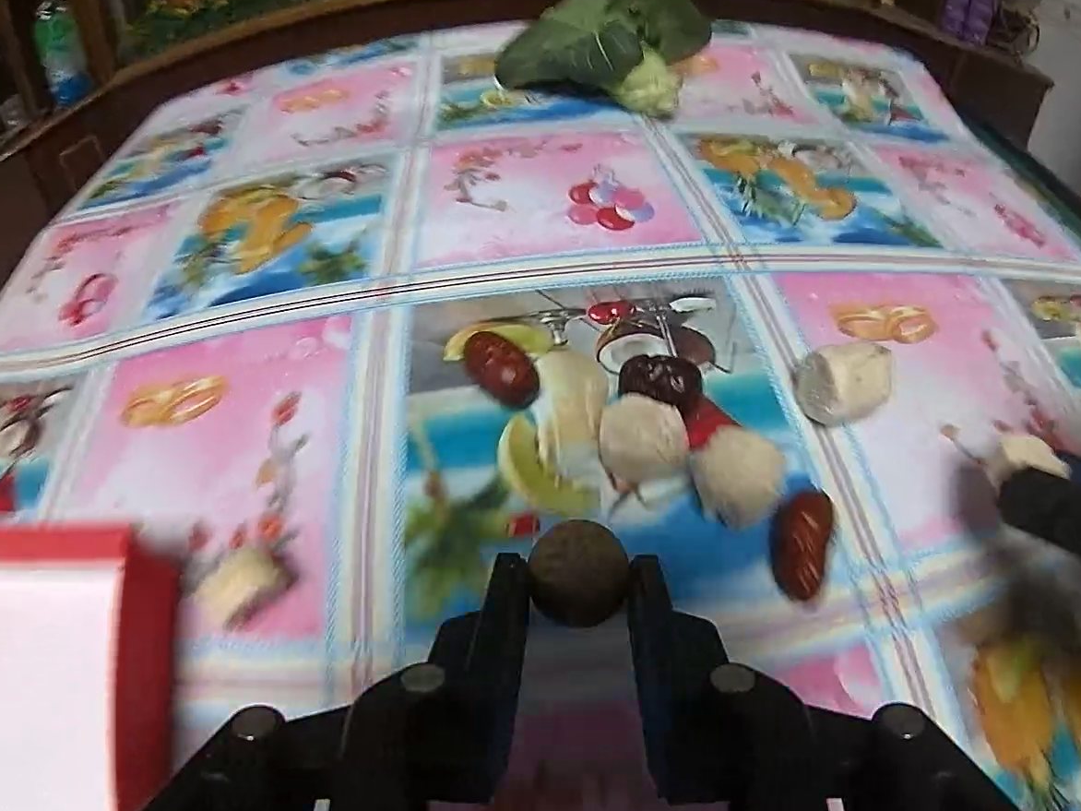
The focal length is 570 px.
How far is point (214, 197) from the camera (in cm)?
25.8
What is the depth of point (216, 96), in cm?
35.7
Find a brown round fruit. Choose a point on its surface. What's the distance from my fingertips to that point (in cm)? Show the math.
Where the fingertips would meet: at (577, 571), depth ≈ 13.1 cm
Brown round fruit: at (580, 564), depth ≈ 12.0 cm
Ahead = object depth − fingertip depth = 12.0 − 13.1 = -1.1 cm
Right of the fingertips ≈ 0.1 cm
Down from the fingertips ≈ -0.4 cm
Total distance = √(ahead² + right² + down²) = √((-1.1)² + 0.1² + (-0.4)²) = 1.2 cm
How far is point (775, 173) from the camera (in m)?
0.266
